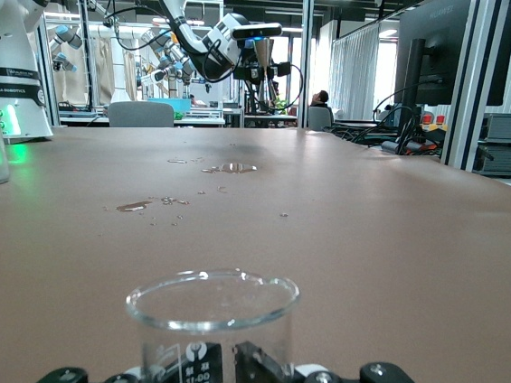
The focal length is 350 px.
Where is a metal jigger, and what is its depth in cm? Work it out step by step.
Location: (263, 45)
Edges: (263, 39), (266, 110)
Apparent size = sqrt((266 - 263)^2 + (110 - 39)^2) = 71 px
Actual size ≈ 17.0 cm
Depth = focal length * actual size / apparent size = 350 * 17.0 / 71 = 83.8 cm
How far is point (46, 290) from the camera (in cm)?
22.0
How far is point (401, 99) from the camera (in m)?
1.279
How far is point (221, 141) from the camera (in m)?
1.106
